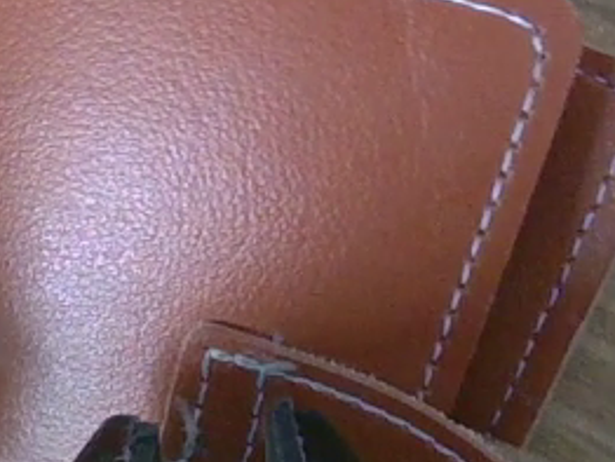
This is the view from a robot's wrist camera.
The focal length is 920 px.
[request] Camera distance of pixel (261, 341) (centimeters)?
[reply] 9.4 cm.
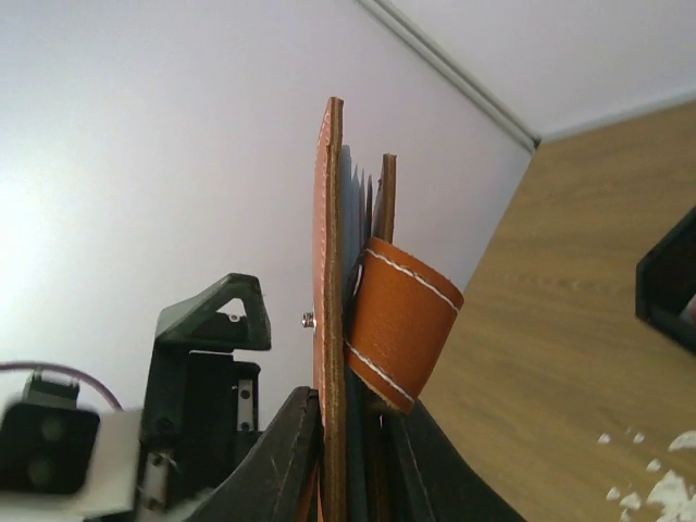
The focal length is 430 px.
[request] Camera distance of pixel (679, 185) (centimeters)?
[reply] 51.4 cm.
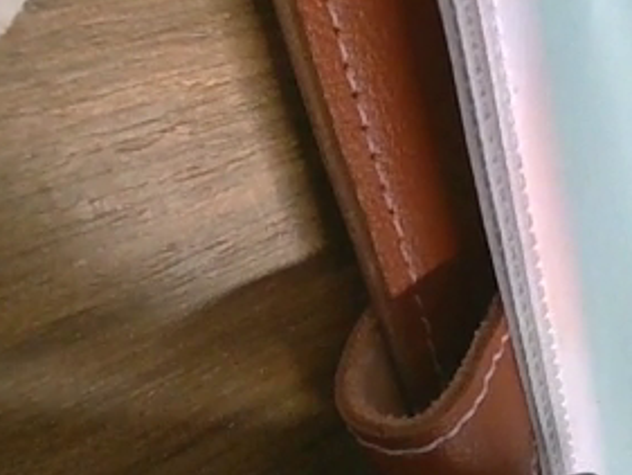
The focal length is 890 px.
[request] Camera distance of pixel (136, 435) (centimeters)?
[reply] 7.7 cm.
